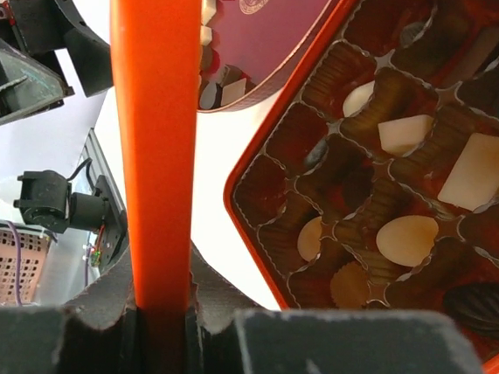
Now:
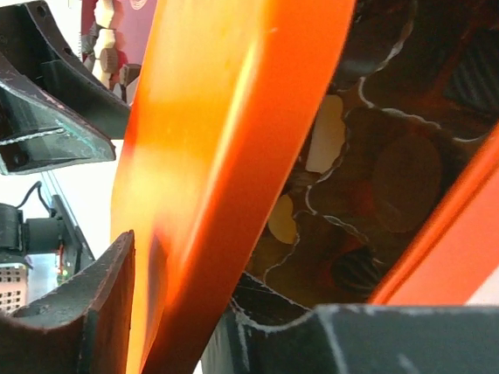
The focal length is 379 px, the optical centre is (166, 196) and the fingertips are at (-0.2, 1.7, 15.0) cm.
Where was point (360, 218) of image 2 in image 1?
out of view
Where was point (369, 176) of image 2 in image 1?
out of view
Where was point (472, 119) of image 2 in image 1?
out of view
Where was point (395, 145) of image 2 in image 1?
out of view
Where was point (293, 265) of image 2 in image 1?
[410, 284]
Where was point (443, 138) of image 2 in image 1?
out of view
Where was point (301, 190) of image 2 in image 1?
[453, 219]
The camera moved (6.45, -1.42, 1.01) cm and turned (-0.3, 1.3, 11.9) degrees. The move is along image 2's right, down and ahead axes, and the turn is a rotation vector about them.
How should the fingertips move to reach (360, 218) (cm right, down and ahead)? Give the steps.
Match in image 1: out of view, so can't triangulate
Estimated depth ≈ 15.5 cm
Right of the camera = (x - centre x) × depth / focal length = (360 - 166) × 15.5 / 379 = 7.9 cm
Down from the camera = (y - centre y) × depth / focal length = (218 - 196) × 15.5 / 379 = 0.9 cm
Offset = (right, down, depth) - fingertips = (7.9, 0.9, 15.5) - (-0.2, 1.7, 15.0) = (8.1, -0.8, 0.5) cm
Would the fingertips close on that exact spot? no
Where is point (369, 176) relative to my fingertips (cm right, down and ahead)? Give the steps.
Match in image 1: out of view, so can't triangulate
Estimated depth ≈ 15.8 cm
Right of the camera = (x - centre x) × depth / focal length = (369 - 166) × 15.8 / 379 = 8.5 cm
Down from the camera = (y - centre y) × depth / focal length = (176 - 196) × 15.8 / 379 = -0.8 cm
Offset = (right, down, depth) - fingertips = (8.5, -0.8, 15.8) - (-0.2, 1.7, 15.0) = (8.7, -2.5, 0.8) cm
Would the fingertips close on that exact spot? no
